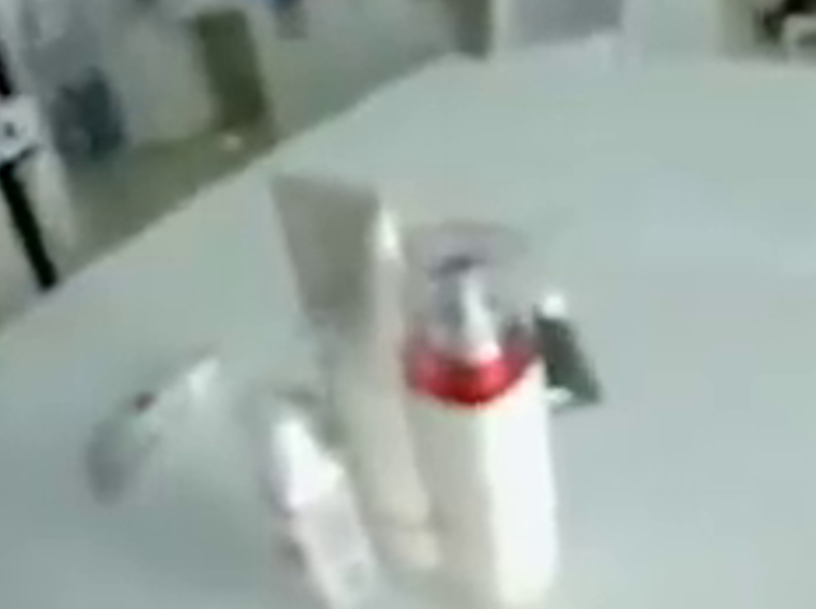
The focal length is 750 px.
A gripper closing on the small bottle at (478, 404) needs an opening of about five centimetres.
